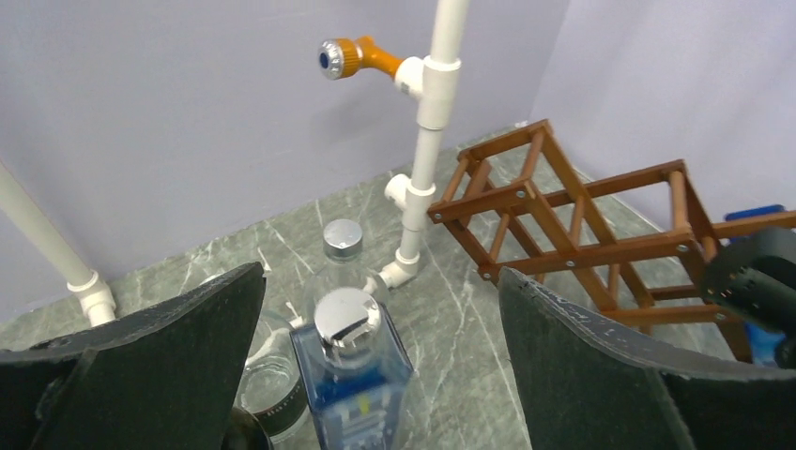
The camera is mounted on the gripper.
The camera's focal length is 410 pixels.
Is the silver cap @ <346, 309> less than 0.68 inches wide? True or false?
False.
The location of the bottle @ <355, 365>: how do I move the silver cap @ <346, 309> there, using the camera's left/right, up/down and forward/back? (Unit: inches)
Right 0.1 inches; down 1.2 inches; forward 0.3 inches.
